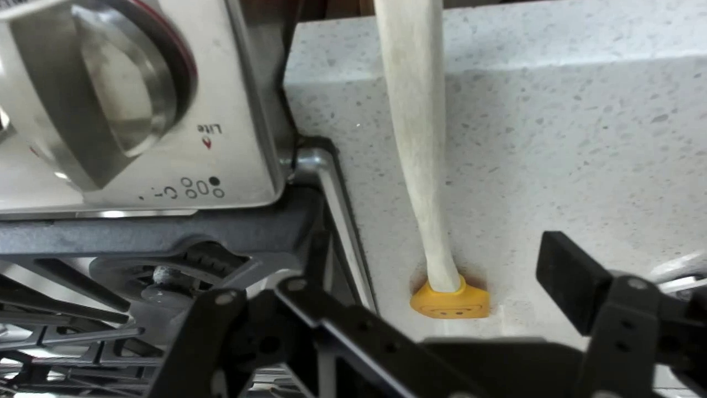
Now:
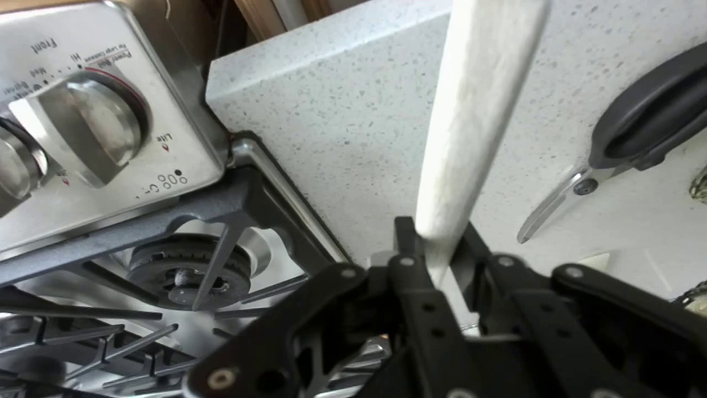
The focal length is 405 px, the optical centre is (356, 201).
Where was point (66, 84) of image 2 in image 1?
[70, 6]
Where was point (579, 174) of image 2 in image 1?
[691, 278]
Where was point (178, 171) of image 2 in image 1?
[214, 179]
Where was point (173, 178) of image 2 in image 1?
[204, 186]
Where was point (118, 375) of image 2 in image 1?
[55, 354]
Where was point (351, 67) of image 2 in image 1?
[516, 93]
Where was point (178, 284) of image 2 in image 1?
[156, 281]
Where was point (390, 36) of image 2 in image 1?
[601, 66]
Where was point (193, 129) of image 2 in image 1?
[258, 126]
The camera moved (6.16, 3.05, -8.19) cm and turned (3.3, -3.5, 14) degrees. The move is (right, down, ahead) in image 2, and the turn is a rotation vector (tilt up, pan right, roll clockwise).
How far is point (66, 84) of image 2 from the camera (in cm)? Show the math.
Same point in image 1: (70, 6)
Lens distortion: small
With the camera's turn undone = (70, 6) rotated by (-3.3, 3.5, -14) degrees = (78, 108)
Parallax in y = 108 - 84 = 24 px
Pixels from centre = 108 - 201 = -93 px
Depth = (focal length · move down - pixels from centre · move ahead) / parallax = (405 · 3.05 - (-93) · (-8.19)) / 24 = (1235.25 - 761.67) / 24 = 473.58 / 24 = 19.7 cm
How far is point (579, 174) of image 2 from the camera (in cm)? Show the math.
Same point in image 1: (691, 278)
Lens distortion: small
With the camera's turn undone = (691, 278) rotated by (-3.3, 3.5, -14) degrees = (750, 215)
Parallax in x = 750 - 579 = 171 px
Pixels from centre = 750 - 356 = 394 px
Depth = (focal length · move right - pixels from centre · move ahead) / parallax = (405 · 6.16 - 394 · (-8.19)) / 171 = (2494.8 - (-3226.86)) / 171 = 5721.66 / 171 = 33.5 cm
